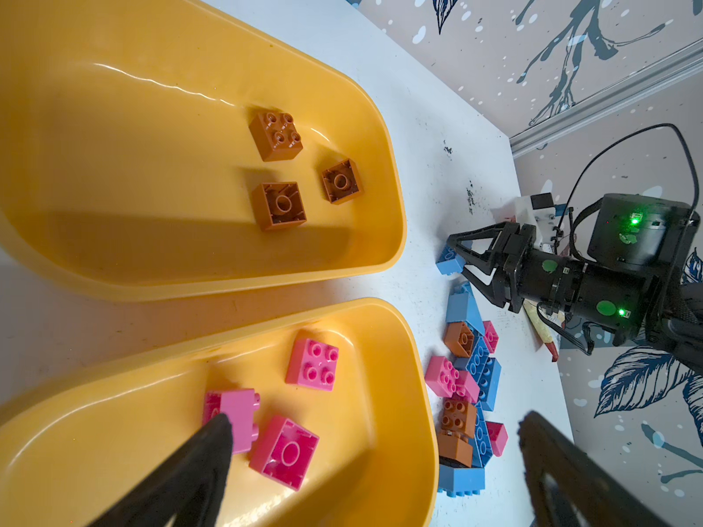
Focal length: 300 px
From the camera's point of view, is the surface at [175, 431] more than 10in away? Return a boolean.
False
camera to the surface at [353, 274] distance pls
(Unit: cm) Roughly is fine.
It's roughly 21cm from the lens.
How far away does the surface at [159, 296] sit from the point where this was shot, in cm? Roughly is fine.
The camera is 14cm from the surface at [159, 296].
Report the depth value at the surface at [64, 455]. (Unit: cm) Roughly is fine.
16cm or so.
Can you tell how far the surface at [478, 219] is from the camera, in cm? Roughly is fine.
Roughly 52cm.
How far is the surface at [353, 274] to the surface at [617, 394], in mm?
Around 733mm.
